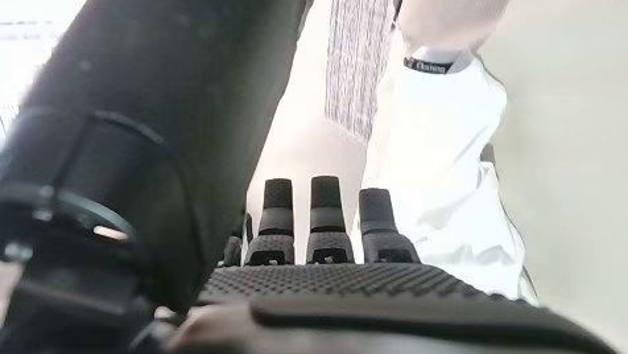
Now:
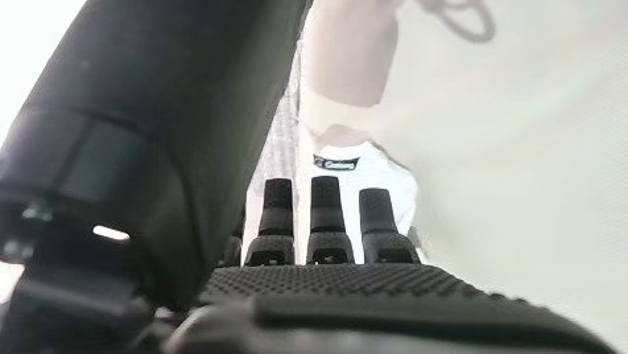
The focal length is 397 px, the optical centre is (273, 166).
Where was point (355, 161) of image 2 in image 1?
[446, 70]
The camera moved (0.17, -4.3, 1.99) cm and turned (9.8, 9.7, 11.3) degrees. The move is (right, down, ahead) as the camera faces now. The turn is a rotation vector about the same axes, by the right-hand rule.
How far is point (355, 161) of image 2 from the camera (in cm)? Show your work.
In image 1: (446, 70)
Lens distortion: small
Without the rotation = (446, 70) rotated by (-9.8, -9.7, -11.3) degrees = (354, 120)
Disparity in y = 120 - 161 = -41 px
Pixels from centre = 120 - 166 = -46 px
Depth = (focal length * move down - pixels from centre * move ahead) / disparity = (397 * (-4.3) - (-46) * 1.99) / (-41) = (-1707.1 - (-91.54)) / (-41) = -1615.56 / (-41) = 39.4 cm
